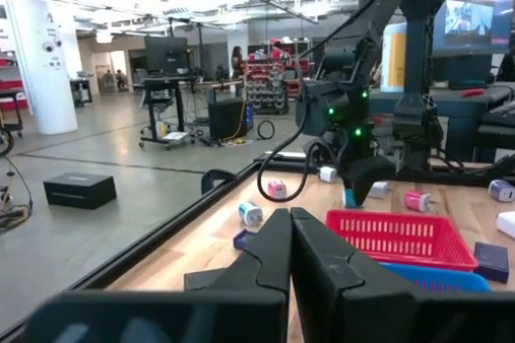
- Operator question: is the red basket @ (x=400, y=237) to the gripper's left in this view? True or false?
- False
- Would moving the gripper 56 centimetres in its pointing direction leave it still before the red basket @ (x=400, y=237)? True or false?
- False
